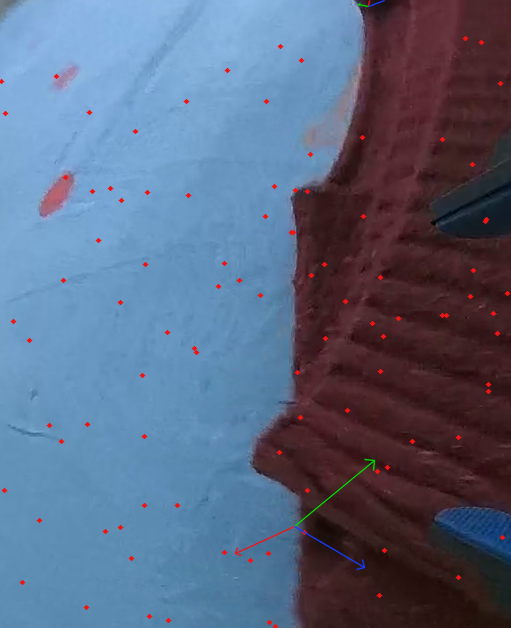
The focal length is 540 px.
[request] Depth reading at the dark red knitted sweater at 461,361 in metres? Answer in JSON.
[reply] {"result_m": 0.185}
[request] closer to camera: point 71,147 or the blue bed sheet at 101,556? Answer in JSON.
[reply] {"result": "blue bed sheet at 101,556"}
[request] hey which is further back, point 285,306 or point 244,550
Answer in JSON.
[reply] {"result": "point 285,306"}
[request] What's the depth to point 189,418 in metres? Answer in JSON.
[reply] {"result_m": 0.286}
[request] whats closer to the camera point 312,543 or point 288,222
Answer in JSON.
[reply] {"result": "point 312,543"}
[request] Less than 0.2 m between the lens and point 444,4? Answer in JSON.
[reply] {"result": false}
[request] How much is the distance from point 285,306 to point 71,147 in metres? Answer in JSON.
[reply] {"result_m": 0.350}
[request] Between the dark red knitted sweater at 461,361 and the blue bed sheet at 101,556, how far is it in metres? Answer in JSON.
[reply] {"result_m": 0.229}
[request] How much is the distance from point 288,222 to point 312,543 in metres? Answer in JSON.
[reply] {"result_m": 0.176}
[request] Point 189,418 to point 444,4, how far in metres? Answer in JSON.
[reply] {"result_m": 0.283}
